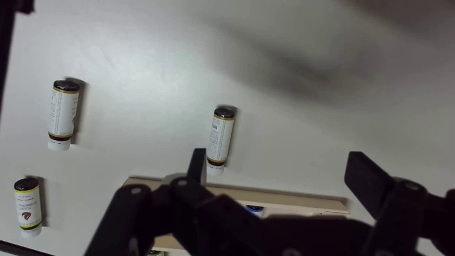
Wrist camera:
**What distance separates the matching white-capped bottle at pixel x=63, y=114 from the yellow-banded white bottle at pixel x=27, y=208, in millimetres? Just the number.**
140

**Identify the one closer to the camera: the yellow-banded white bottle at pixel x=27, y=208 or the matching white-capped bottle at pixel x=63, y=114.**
matching white-capped bottle

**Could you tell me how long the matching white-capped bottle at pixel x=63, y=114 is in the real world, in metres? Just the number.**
0.080

